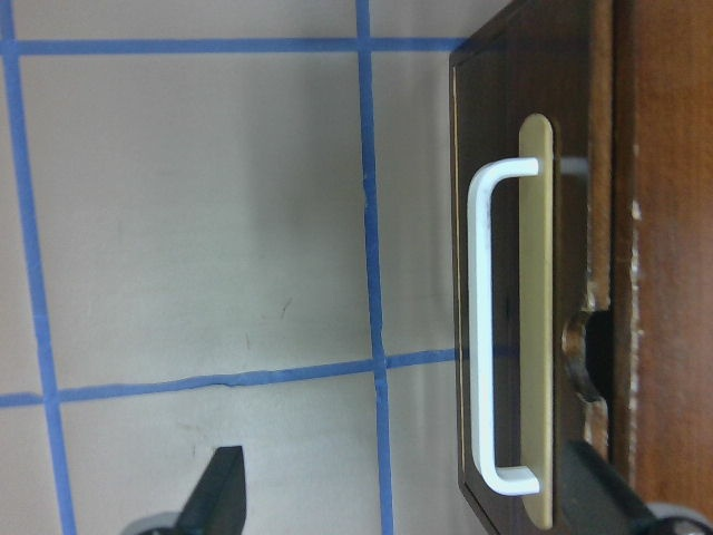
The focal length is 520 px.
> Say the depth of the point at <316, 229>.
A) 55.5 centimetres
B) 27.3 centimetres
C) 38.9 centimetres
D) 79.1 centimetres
C
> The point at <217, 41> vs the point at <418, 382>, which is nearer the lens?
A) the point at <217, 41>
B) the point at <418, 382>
A
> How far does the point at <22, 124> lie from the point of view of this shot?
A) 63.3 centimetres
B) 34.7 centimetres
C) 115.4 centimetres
B
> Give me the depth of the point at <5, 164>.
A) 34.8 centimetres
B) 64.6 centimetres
A
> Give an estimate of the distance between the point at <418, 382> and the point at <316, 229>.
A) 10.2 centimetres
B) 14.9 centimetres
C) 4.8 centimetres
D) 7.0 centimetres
B
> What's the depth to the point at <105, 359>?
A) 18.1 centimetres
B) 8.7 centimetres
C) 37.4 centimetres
C
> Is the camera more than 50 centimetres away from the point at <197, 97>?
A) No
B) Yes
A
